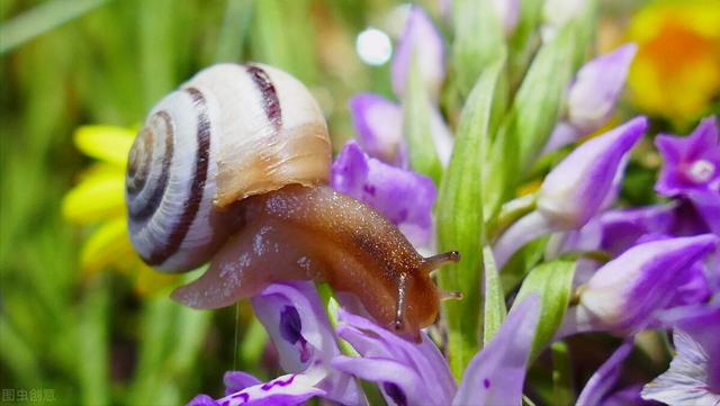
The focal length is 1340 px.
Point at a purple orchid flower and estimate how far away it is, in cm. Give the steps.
Pixel: (575, 188)
Opposite edges: (497, 262), (646, 122)
Size in pixels = sqrt((646 - 497)^2 + (262 - 122)^2) = 204 px
Physical size: about 1.4 cm
Distance = focal length * physical size / size in pixels = 1340 * 1.4 / 204 = 9.2 cm
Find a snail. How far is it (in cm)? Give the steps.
Pixel: (262, 201)
Opposite edges: (145, 123), (435, 314)
Size in pixels = sqrt((435 - 145)^2 + (314 - 123)^2) = 347 px
Physical size: about 2.4 cm
Distance = focal length * physical size / size in pixels = 1340 * 2.4 / 347 = 9.3 cm
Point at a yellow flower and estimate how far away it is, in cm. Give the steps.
Pixel: (107, 208)
Opposite edges: (91, 127), (141, 294)
Size in pixels = sqrt((141 - 91)^2 + (294 - 127)^2) = 174 px
Physical size: about 1.6 cm
Distance = focal length * physical size / size in pixels = 1340 * 1.6 / 174 = 12.3 cm
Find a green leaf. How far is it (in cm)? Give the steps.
Pixel: (466, 219)
Opposite edges: (455, 375), (495, 62)
Size in pixels = sqrt((495 - 455)^2 + (375 - 62)^2) = 316 px
Physical size: about 2.1 cm
Distance = focal length * physical size / size in pixels = 1340 * 2.1 / 316 = 8.9 cm
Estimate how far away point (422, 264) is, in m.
0.088
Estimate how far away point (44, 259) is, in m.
0.143
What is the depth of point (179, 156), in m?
0.093
